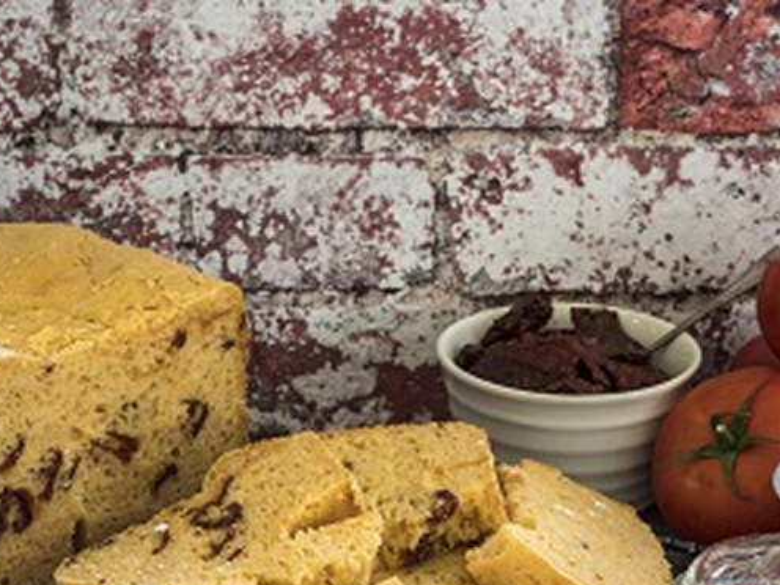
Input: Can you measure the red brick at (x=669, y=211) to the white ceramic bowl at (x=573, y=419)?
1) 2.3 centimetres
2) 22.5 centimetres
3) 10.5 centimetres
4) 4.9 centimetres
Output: 3
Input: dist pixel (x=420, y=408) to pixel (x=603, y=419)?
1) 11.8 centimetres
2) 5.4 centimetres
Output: 1
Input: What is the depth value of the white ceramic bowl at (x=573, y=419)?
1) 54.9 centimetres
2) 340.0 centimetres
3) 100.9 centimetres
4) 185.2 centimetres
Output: 3
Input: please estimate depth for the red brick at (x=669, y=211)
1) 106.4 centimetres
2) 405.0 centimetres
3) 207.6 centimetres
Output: 1
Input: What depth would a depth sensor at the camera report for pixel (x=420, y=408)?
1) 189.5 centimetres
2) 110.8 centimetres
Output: 2
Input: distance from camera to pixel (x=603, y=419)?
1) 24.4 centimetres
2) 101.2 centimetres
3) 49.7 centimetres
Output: 2
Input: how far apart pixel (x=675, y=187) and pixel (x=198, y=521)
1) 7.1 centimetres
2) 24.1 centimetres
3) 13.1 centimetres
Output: 2
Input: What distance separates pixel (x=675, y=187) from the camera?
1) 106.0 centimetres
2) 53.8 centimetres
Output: 1
